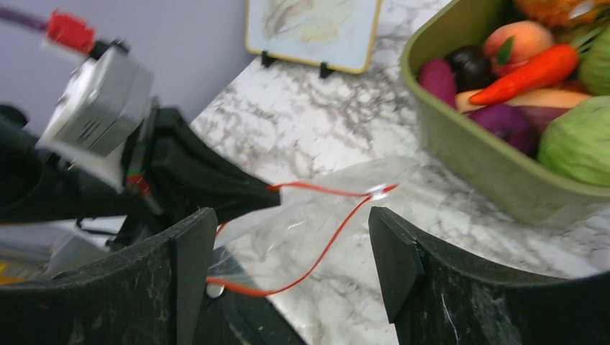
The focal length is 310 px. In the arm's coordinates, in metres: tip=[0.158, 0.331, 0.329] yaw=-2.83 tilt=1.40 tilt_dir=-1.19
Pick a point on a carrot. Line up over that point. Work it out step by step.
Carrot: pixel (536, 72)
Spot straight below the gripper: (378, 298)
Gap right in the picture ≈ 0.216 m
Gap up in the picture ≈ 0.208 m
Picture right, in the arm's axes = (cos(yaw), sin(yaw)) = (cos(-2.83), sin(-2.83)) = (-0.952, -0.307)
Picture up, in the arm's axes = (-sin(yaw), cos(yaw)) = (0.307, -0.952)
Move = gap right × picture right + gap up × picture up = 0.216 × (-0.952, -0.307) + 0.208 × (0.307, -0.952) = (-0.142, -0.264) m
Goal = tip + move = (0.158, 0.331) + (-0.142, -0.264) = (0.016, 0.067) m
Length of the move = √((-0.142)² + (-0.264)²) = 0.300 m
Lined up already (within 0.02 m)? 0.300 ≥ 0.02, so no
